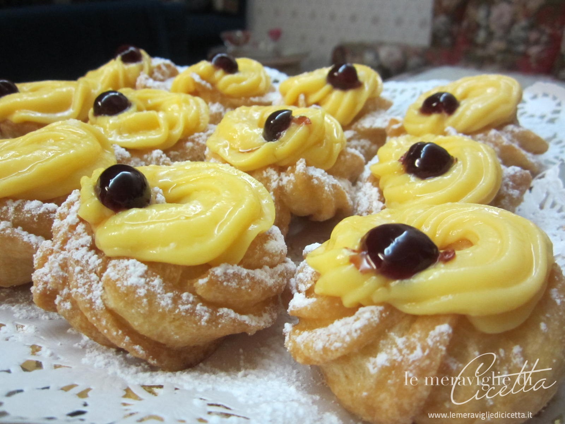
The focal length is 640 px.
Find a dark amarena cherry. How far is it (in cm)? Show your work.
Location: (399, 250)
Edges: (361, 243), (438, 257)
Apparent span = √((438 - 361)² + (257 - 243)²) = 78 px
Real span ≈ 1.8 cm
Distance from the camera = focal length · real span / apparent span = 640 · 1.8 / 78 = 14.8 cm
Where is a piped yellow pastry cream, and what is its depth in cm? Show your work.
Location: (438, 262)
Edges: (307, 255), (549, 269)
Apparent span = √((549 - 307)² + (269 - 255)²) = 242 px
Real span ≈ 5.6 cm
Distance from the camera = focal length · real span / apparent span = 640 · 5.6 / 242 = 14.8 cm
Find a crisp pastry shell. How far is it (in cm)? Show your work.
Location: (156, 294)
Edges: (34, 281), (278, 308)
Apparent span = √((278 - 34)² + (308 - 281)²) = 245 px
Real span ≈ 6.4 cm
Distance from the camera = focal length · real span / apparent span = 640 · 6.4 / 245 = 16.7 cm
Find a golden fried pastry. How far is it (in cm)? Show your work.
Location: (164, 259)
Edges: (37, 268), (286, 253)
Apparent span = √((286 - 37)² + (268 - 253)²) = 249 px
Real span ≈ 6.5 cm
Distance from the camera = focal length · real span / apparent span = 640 · 6.5 / 249 = 16.7 cm
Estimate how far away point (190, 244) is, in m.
0.160
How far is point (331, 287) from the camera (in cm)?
15.4
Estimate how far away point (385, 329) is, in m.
0.151
